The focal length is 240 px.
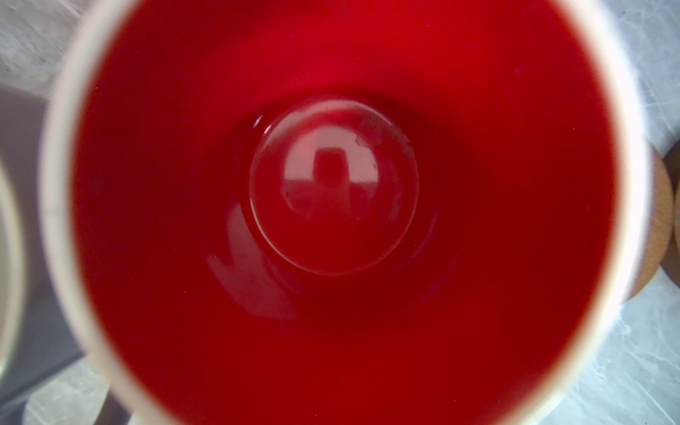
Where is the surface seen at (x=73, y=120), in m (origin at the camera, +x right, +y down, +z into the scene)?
(-0.050, -0.016, 0.046)

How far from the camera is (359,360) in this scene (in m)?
0.074

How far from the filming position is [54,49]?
5.32 inches

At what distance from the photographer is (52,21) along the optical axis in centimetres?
13.5

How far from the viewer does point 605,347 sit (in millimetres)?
145

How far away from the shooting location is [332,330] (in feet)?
0.289

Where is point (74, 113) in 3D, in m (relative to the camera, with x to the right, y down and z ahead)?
(-0.050, -0.017, 0.046)

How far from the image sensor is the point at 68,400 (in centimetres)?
14.1

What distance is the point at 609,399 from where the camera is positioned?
14.6 cm

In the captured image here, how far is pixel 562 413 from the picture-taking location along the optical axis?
0.479 ft

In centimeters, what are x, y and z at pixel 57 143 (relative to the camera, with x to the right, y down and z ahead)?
(-5.3, -1.2, 4.6)

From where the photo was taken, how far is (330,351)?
79mm
